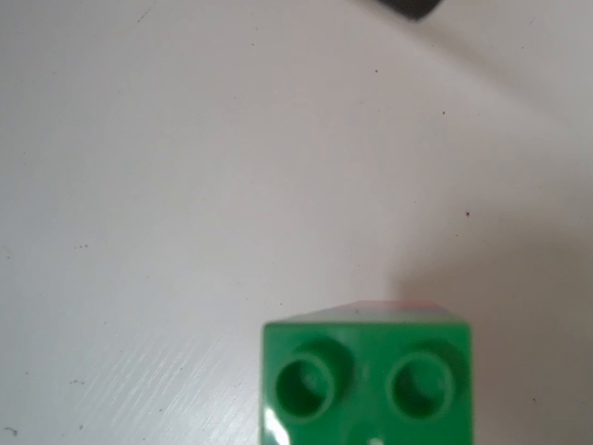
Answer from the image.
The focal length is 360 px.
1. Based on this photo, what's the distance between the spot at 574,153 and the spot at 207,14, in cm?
Estimated: 22cm.
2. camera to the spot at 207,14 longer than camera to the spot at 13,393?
Yes.
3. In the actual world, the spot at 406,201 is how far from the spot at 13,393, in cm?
Approximately 21cm.
